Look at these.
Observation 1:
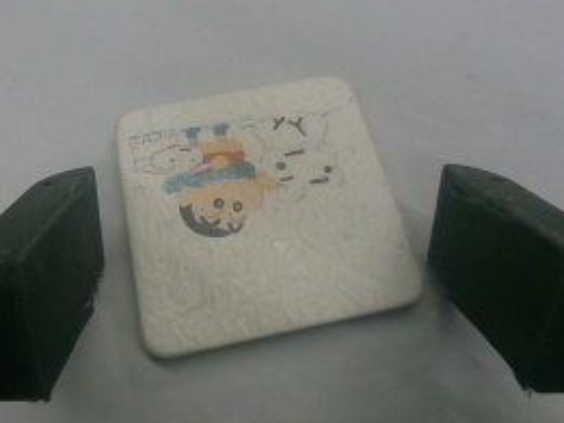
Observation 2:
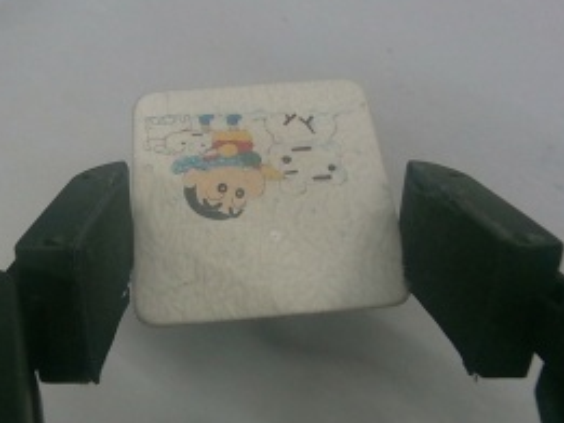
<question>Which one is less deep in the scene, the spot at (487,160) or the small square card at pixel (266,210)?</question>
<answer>The small square card at pixel (266,210).</answer>
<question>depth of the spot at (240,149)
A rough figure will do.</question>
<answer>0.10 m.</answer>
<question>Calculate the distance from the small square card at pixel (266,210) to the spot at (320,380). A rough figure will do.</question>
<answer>0.05 m.</answer>
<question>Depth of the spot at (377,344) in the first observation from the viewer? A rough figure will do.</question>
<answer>0.10 m.</answer>
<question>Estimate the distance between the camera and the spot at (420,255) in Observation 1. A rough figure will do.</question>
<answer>0.11 m.</answer>
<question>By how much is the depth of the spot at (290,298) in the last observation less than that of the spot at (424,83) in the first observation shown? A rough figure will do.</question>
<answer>0.04 m.</answer>
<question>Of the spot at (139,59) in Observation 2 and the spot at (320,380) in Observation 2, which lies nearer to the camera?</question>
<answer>The spot at (320,380) in Observation 2.</answer>
